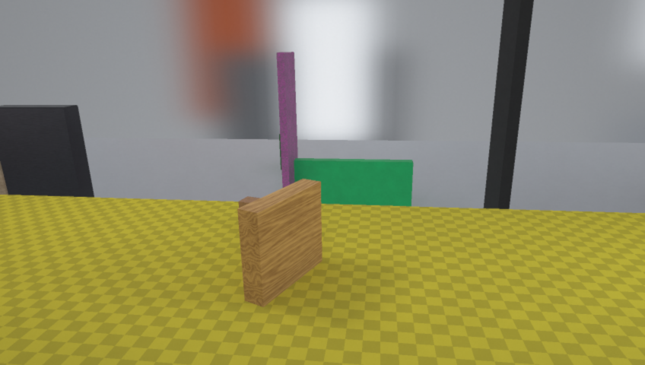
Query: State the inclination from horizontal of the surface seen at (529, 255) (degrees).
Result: 0
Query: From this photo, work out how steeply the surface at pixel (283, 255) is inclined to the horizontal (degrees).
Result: 90
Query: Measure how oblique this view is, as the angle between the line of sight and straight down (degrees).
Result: 73
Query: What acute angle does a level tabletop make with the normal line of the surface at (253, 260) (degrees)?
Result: 0
